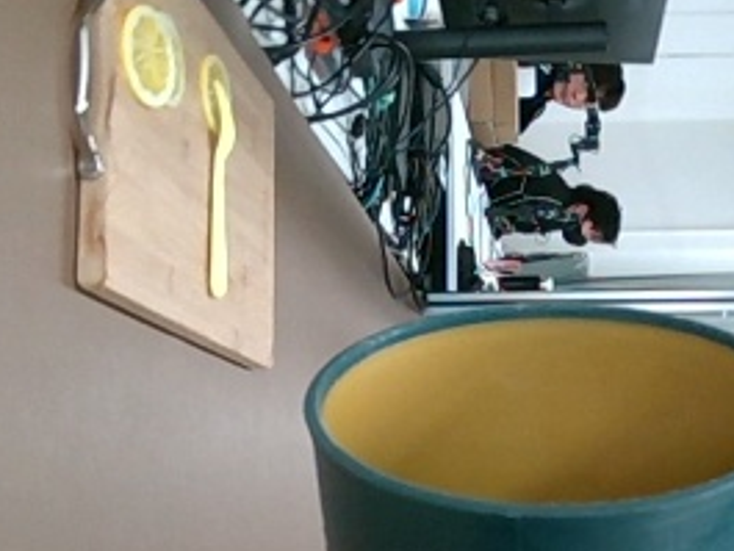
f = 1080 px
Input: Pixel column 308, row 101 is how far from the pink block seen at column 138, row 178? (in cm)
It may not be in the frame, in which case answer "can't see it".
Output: can't see it
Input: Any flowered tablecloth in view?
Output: No.
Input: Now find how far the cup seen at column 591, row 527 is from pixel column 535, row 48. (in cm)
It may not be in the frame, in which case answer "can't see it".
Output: 137.1 centimetres.
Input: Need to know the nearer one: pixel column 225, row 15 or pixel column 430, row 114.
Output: Pixel column 225, row 15.
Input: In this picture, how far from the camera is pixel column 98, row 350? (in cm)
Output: 66.3 centimetres.
